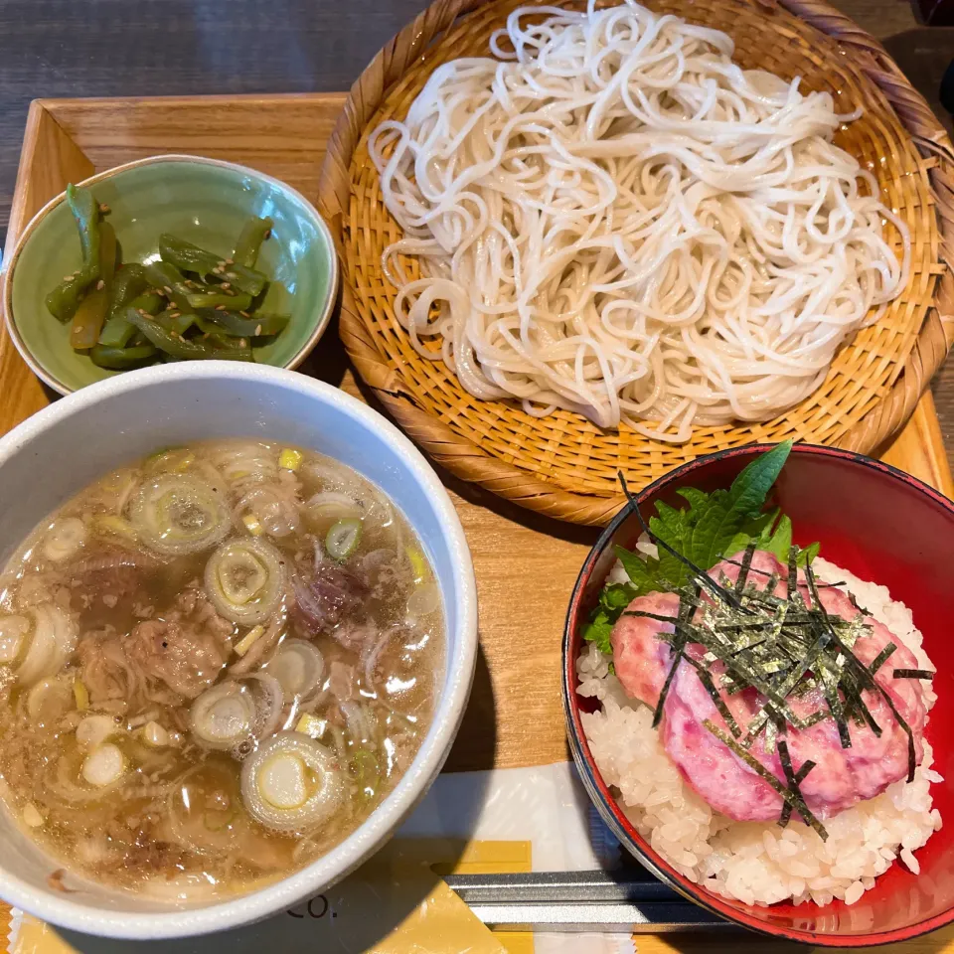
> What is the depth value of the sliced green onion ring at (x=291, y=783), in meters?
About 0.325 meters.
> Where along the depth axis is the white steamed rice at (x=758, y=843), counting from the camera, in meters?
About 0.358 meters.
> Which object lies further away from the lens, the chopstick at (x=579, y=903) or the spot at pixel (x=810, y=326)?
The spot at pixel (x=810, y=326).
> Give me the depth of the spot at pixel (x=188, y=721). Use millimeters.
About 332 millimeters.
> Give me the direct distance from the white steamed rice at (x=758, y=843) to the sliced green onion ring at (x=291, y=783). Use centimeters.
About 15.0 centimeters.
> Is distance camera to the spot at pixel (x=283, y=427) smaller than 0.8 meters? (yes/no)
Yes.
